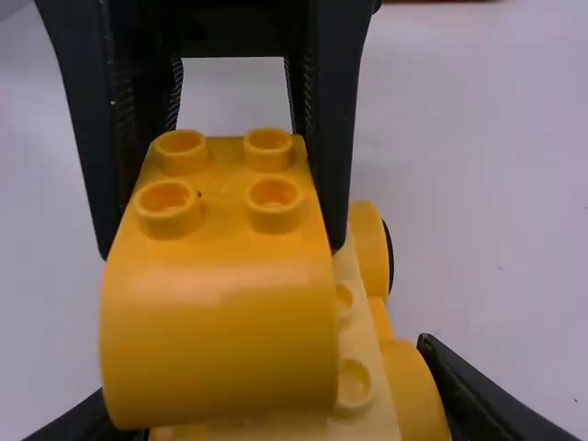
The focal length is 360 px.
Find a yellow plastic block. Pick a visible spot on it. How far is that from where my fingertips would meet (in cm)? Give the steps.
Where the fingertips would meet: pixel (297, 356), depth: about 9.5 cm
Yellow plastic block: pixel (219, 322), depth: about 4.8 cm
Ahead = object depth - fingertip depth = 4.8 - 9.5 = -4.7 cm
Right of the fingertips: about -1.1 cm
Down from the fingertips: about -2.2 cm
Distance = sqrt(ahead^2 + right^2 + down^2) = sqrt((-4.7)^2 + (-1.1)^2 + (-2.2)^2) = 5.3 cm
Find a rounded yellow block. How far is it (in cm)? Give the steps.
Location: (366, 225)
Edges: (360, 200), (384, 301)
Size in pixels = sqrt((384 - 360)^2 + (301 - 200)^2) = 104 px
Physical size: about 3.0 cm
Depth = focal length * physical size / size in pixels = 360 * 3.0 / 104 = 10.4 cm
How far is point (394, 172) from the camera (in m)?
0.167
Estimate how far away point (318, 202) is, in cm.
6.1
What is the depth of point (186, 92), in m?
0.225
